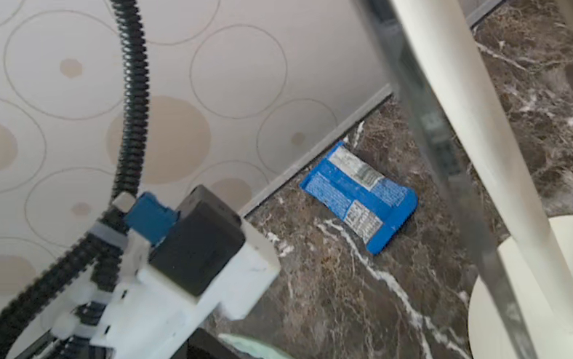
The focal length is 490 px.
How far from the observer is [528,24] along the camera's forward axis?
45.3cm

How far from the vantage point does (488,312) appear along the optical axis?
0.334 meters

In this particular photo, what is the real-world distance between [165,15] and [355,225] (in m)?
0.262

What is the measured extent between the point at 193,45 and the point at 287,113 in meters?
0.134

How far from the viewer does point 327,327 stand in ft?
1.372

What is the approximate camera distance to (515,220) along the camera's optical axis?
214mm

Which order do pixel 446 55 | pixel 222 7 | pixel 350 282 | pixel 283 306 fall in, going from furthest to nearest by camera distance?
pixel 222 7
pixel 283 306
pixel 350 282
pixel 446 55

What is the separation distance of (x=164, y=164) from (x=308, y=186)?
0.571ft

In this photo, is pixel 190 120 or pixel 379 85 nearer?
pixel 190 120

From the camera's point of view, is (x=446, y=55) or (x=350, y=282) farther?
(x=350, y=282)

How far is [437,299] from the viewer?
367mm

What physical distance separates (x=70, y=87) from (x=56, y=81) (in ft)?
0.041

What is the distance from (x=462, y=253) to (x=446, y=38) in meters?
0.266

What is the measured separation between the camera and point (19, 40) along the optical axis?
0.469m

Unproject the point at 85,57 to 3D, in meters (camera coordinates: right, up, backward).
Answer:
(-0.185, 0.109, -0.492)

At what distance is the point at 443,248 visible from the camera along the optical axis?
386mm

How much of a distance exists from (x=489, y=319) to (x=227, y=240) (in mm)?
227

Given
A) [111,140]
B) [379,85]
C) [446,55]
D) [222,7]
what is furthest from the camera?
[379,85]

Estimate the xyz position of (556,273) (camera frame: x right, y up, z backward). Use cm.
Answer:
(14.8, -4.8, -25.1)

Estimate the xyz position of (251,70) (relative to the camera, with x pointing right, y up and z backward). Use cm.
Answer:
(-3.5, 11.2, -54.2)

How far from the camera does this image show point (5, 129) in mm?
513

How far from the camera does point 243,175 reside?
0.619m

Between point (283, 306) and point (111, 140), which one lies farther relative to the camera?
point (111, 140)
